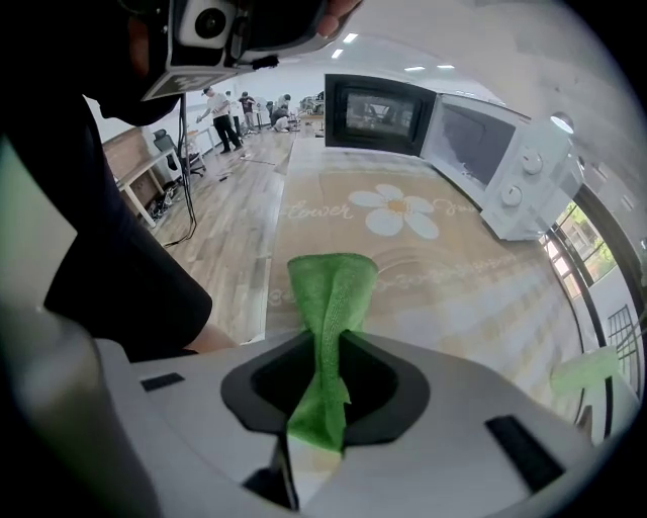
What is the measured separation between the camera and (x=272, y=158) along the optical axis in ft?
8.043

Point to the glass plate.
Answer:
(431, 271)

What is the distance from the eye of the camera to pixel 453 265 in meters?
0.192

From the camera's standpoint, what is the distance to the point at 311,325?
102 mm

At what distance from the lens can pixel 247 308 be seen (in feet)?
2.918

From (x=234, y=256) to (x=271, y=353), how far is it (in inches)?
50.90

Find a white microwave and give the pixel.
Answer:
(495, 151)

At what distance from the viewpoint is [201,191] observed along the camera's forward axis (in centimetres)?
186.2

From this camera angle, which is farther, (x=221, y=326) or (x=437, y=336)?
(x=221, y=326)

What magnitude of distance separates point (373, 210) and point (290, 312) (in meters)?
0.215

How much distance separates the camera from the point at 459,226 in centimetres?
24.8

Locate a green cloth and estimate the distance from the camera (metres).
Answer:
(329, 294), 0.109 metres

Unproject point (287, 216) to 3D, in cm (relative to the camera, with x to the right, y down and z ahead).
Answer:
(-6.9, -7.1, 25.2)

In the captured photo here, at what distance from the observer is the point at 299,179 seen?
1.095ft

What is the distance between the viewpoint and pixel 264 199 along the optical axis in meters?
1.606

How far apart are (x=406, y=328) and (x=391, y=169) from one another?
423 millimetres

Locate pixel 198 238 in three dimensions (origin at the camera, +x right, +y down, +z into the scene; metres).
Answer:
(-1.299, -0.194, 1.266)

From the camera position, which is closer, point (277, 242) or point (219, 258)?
point (277, 242)

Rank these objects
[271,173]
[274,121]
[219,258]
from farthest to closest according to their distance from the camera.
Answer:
[274,121] > [271,173] > [219,258]

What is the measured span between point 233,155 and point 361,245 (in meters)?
4.159
